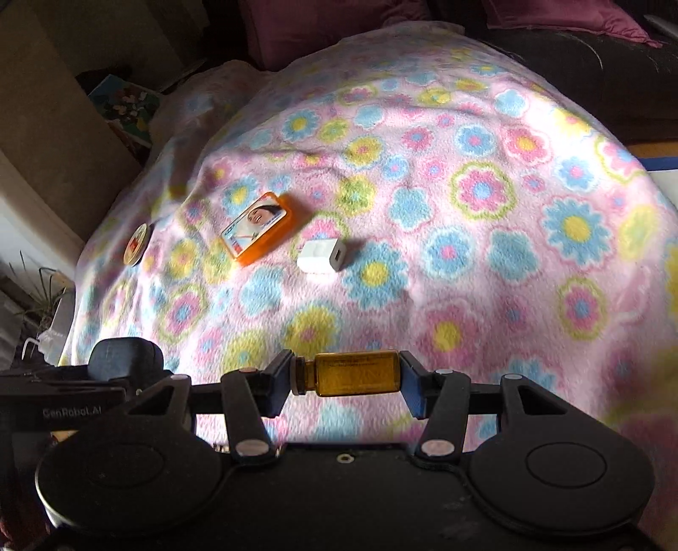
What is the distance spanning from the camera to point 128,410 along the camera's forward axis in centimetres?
6.3

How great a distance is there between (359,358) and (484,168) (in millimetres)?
262

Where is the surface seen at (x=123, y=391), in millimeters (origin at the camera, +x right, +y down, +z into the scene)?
(-128, 64, 140)

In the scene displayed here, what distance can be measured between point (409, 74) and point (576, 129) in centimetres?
30.4

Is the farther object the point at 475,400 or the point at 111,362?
the point at 111,362

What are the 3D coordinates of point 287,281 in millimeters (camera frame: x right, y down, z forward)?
(-60, 1, 314)

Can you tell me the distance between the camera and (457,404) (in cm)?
7.3

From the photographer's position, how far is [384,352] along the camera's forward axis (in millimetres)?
127

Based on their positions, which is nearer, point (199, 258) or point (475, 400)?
point (475, 400)

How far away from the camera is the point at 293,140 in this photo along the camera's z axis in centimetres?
43.4

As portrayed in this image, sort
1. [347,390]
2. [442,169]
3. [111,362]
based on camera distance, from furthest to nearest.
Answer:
[442,169], [111,362], [347,390]

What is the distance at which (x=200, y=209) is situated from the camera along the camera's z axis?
1.316 feet

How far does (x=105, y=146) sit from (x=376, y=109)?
2.357 feet

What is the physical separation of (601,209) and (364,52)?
2.066 feet

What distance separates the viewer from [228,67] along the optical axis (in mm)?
762

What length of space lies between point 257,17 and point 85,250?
2.952ft

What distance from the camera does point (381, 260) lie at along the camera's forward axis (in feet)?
0.975

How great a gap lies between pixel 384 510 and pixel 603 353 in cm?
20.8

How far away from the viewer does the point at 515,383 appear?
0.266ft

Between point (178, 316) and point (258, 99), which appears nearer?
point (178, 316)

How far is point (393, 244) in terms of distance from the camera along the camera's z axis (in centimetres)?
30.2

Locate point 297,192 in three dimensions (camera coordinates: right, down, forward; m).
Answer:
(-0.060, -0.106, 0.370)

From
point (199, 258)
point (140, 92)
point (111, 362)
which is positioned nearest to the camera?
point (111, 362)
